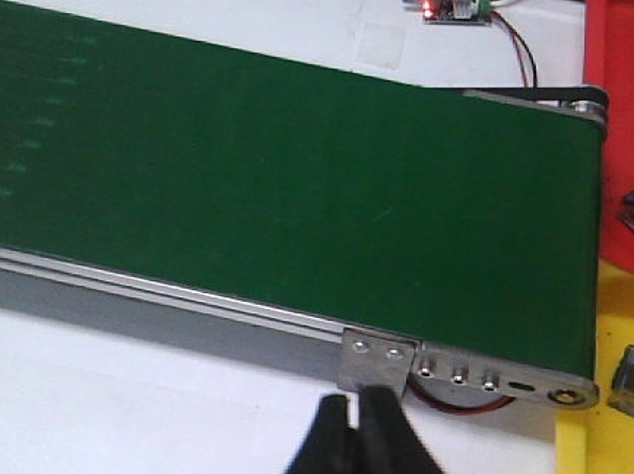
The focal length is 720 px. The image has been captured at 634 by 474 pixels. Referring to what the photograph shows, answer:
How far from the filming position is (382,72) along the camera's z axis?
0.491 meters

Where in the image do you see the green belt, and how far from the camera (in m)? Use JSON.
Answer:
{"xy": [225, 166], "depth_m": 0.356}

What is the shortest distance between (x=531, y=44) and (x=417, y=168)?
0.687 ft

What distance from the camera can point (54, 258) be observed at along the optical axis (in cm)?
32.8

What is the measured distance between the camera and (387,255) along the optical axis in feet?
1.088

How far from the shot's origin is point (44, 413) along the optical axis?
36.0 centimetres

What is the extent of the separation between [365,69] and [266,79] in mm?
125

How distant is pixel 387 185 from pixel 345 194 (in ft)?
0.071

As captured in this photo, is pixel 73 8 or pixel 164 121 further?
pixel 73 8

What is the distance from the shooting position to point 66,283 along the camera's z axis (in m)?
0.340

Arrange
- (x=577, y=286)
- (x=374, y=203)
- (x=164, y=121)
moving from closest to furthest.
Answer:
(x=577, y=286)
(x=374, y=203)
(x=164, y=121)

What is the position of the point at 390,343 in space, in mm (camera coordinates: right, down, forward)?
(32, 47, 314)

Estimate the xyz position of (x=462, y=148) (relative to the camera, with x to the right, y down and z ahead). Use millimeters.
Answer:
(74, -46, 366)

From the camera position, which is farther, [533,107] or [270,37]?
[270,37]

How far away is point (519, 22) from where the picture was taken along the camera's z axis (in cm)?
52.2

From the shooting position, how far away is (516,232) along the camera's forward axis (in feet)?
1.116

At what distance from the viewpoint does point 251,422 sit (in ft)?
1.183

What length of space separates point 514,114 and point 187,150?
0.561ft
